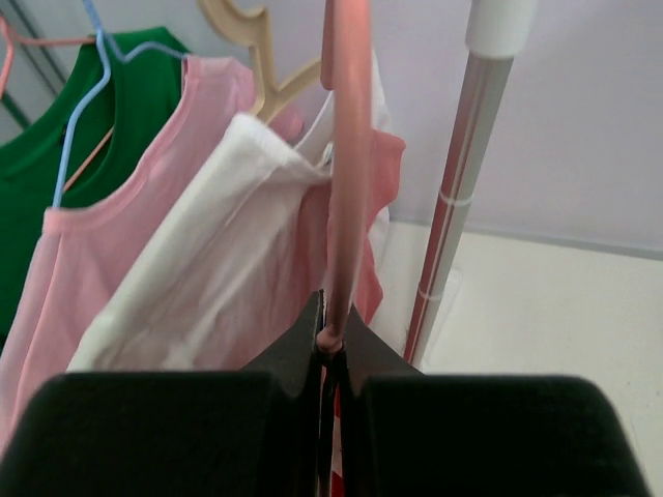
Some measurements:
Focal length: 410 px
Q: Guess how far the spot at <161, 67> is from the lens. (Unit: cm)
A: 47.7
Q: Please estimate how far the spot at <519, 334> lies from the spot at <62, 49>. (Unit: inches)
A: 31.3
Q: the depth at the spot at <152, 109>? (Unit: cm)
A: 46.8
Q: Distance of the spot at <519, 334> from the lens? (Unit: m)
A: 0.602
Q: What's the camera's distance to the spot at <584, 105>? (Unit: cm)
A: 50.7
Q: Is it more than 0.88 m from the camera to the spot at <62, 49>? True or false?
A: False.
